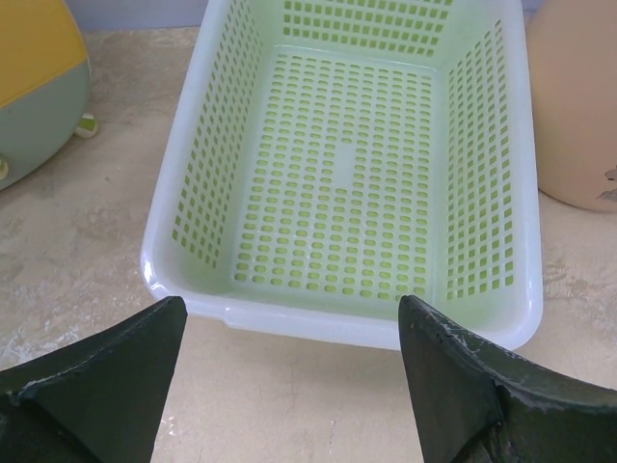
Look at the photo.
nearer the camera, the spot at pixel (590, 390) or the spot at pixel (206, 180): The spot at pixel (590, 390)
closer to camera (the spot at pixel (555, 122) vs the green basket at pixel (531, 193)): The green basket at pixel (531, 193)
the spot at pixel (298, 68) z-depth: 44.4 centimetres
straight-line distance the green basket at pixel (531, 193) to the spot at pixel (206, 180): 24.4 centimetres
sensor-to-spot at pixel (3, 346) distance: 34.0 centimetres
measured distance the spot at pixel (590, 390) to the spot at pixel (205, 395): 31.7 centimetres
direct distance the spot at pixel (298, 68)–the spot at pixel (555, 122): 25.4 centimetres
